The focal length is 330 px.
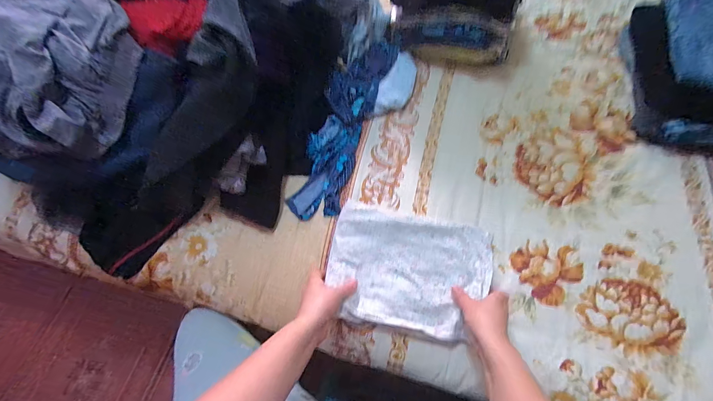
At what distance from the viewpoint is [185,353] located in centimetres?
52.2

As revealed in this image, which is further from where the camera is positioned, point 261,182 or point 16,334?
point 16,334

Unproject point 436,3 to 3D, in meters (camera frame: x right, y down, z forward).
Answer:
(0.157, -0.388, 0.643)

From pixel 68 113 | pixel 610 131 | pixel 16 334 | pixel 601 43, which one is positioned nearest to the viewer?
pixel 68 113

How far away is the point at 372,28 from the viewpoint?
0.701 meters

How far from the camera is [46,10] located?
1.636 ft

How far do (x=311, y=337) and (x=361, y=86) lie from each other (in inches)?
19.59

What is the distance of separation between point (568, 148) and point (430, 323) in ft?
1.466

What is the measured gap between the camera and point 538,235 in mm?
569

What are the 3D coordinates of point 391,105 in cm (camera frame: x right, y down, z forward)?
(7.3, -20.0, 68.5)

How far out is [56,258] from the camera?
24.95 inches

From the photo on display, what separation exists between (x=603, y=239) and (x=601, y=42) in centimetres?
48.4

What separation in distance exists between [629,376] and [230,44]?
77.0 centimetres

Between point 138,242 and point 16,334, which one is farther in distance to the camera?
point 16,334

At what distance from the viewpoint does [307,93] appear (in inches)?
24.98

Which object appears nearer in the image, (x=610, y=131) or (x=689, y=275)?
(x=689, y=275)

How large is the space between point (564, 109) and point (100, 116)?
2.807ft

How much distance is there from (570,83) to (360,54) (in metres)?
0.460

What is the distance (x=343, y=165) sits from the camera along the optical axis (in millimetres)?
631

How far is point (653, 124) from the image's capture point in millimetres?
615

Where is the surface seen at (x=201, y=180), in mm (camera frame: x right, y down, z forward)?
(-274, -35, 577)

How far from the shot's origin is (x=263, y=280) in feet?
1.800

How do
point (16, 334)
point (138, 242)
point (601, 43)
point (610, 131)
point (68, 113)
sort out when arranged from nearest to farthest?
point (68, 113) < point (138, 242) < point (610, 131) < point (601, 43) < point (16, 334)
